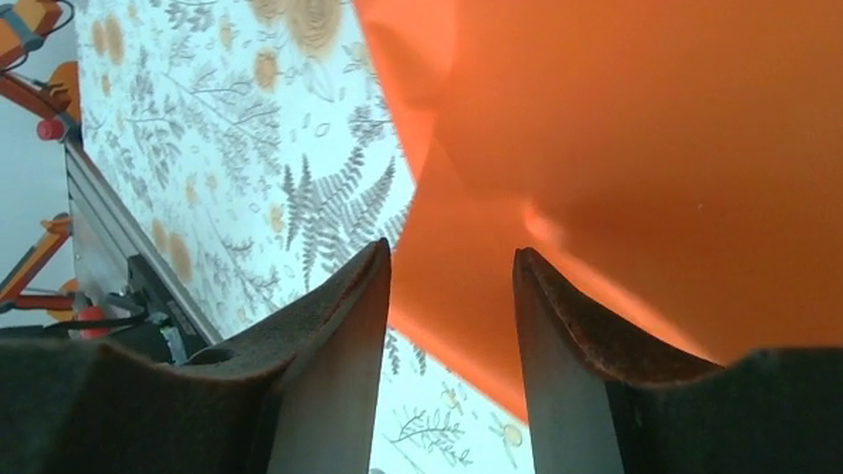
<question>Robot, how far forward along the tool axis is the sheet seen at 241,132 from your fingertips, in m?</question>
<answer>0.147 m</answer>
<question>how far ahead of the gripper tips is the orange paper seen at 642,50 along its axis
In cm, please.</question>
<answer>4.2 cm</answer>
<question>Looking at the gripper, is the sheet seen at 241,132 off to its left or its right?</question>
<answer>left</answer>
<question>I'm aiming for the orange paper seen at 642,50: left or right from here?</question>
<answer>right</answer>
